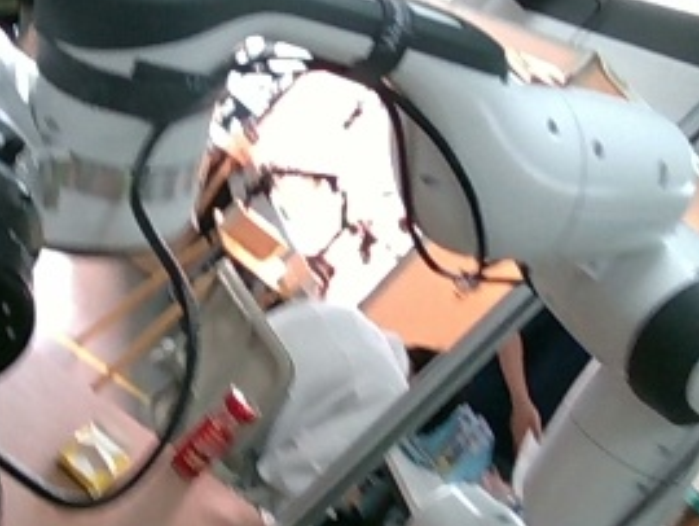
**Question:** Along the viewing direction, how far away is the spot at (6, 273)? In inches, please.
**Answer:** roughly 18.1 inches

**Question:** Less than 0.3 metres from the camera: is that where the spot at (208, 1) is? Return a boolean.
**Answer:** false

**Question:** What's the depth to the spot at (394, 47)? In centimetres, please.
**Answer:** roughly 54.0 centimetres

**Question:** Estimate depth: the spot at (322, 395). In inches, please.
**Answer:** roughly 80.2 inches

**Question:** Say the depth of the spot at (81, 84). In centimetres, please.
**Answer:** roughly 50.7 centimetres

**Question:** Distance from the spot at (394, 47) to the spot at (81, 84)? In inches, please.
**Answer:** roughly 6.5 inches

